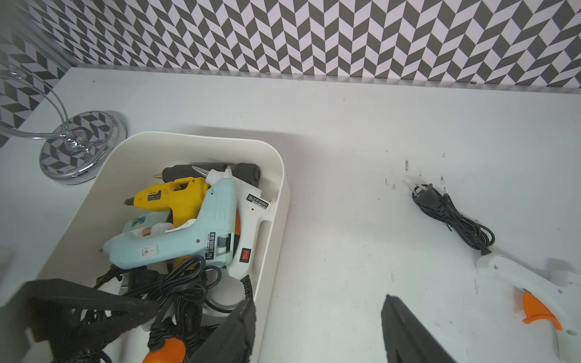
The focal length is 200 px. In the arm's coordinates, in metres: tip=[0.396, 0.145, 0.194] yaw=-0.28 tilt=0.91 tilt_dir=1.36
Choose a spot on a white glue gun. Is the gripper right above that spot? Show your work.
White glue gun: pixel (491, 263)
Spot straight below the gripper: (310, 294)
Offset right in the image ≈ 0.217 m
Offset up in the image ≈ 0.031 m
Image right, in the arm's axes = (cos(yaw), sin(yaw)) = (cos(-0.28), sin(-0.28)) = (0.961, -0.276)
Image up, in the arm's axes = (-sin(yaw), cos(yaw)) = (0.276, 0.961)
Move = offset right × image right + offset up × image up = 0.217 × (0.961, -0.276) + 0.031 × (0.276, 0.961) = (0.217, -0.030) m
New position = tip + move = (0.396, 0.145) + (0.217, -0.030) = (0.613, 0.115) m
Distance to move = √(0.217² + (-0.030)²) = 0.219 m
Lined up (within 0.02 m)? 0.219 ≥ 0.02, so no
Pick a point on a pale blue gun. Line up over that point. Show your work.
Pale blue gun: pixel (204, 237)
Spot straight below the gripper: (310, 294)
Offset right in the image ≈ -0.122 m
Offset up in the image ≈ 0.054 m
Image right, in the arm's axes = (cos(yaw), sin(yaw)) = (cos(-0.28), sin(-0.28)) = (0.961, -0.276)
Image up, in the arm's axes = (-sin(yaw), cos(yaw)) = (0.276, 0.961)
Move = offset right × image right + offset up × image up = -0.122 × (0.961, -0.276) + 0.054 × (0.276, 0.961) = (-0.102, 0.086) m
New position = tip + move = (0.396, 0.145) + (-0.102, 0.086) = (0.294, 0.231) m
Distance to move = √((-0.102)² + 0.086²) = 0.133 m
Lined up already (within 0.02 m)? 0.133 ≥ 0.02, so no
